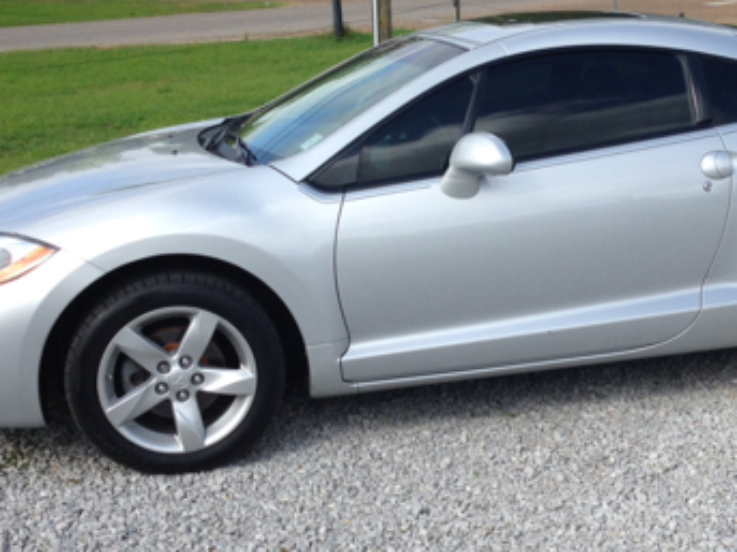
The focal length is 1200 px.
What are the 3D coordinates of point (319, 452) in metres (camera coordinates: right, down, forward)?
(-0.18, 0.65, 4.46)

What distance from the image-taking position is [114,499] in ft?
13.7

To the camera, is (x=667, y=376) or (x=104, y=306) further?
(x=667, y=376)

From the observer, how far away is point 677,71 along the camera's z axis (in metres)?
4.51

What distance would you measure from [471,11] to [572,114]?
81.0 feet

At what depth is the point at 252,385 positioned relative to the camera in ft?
13.9

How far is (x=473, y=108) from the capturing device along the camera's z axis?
437cm

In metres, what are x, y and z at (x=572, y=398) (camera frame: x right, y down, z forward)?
(0.83, 0.50, 4.82)

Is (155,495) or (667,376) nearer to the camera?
(155,495)

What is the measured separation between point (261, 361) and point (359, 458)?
1.72 feet

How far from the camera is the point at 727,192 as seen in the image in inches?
172

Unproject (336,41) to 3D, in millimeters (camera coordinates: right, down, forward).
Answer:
(-537, -3992, 20702)

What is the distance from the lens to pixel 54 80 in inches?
647

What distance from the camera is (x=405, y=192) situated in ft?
13.9

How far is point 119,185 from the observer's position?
4.46 meters

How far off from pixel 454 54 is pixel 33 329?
1.81 metres

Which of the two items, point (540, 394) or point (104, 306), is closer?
point (104, 306)

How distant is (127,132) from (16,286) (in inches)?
300

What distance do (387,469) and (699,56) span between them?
1.96 meters

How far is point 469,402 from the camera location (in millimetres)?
4847

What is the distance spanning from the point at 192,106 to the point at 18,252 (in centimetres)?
923
